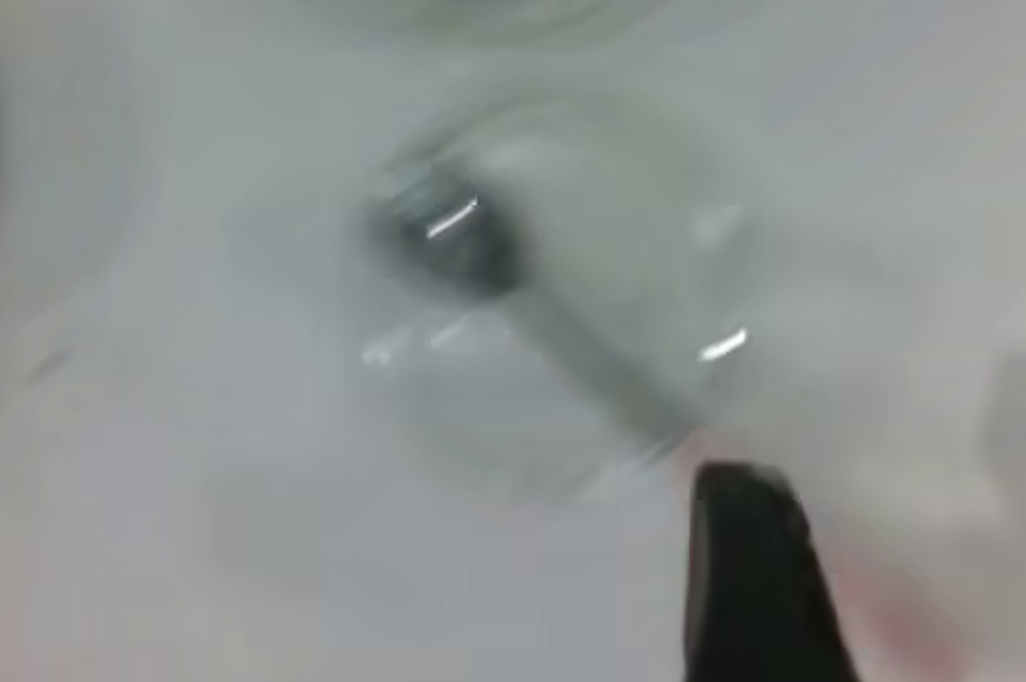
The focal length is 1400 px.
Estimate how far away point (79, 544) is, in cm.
34.2
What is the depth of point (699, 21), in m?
0.278
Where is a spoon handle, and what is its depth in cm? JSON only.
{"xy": [635, 397], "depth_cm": 28.3}
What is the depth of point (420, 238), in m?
0.302
